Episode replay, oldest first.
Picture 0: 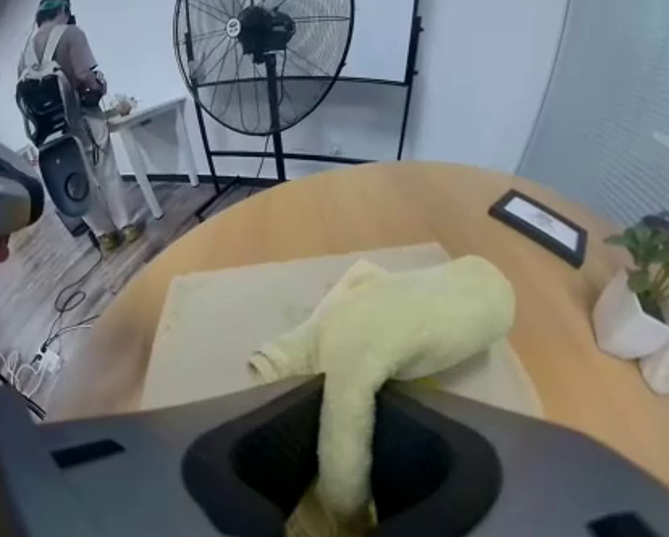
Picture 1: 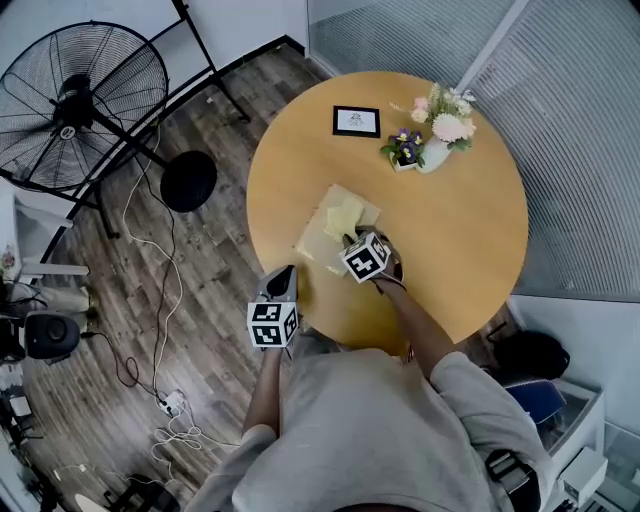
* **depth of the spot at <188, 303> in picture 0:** 16 centimetres
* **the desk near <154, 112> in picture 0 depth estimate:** 127 centimetres
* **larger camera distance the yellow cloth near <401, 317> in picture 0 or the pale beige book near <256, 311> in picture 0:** the pale beige book
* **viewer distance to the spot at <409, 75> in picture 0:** 92 centimetres
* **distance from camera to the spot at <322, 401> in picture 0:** 10 centimetres
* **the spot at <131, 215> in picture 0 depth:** 166 centimetres
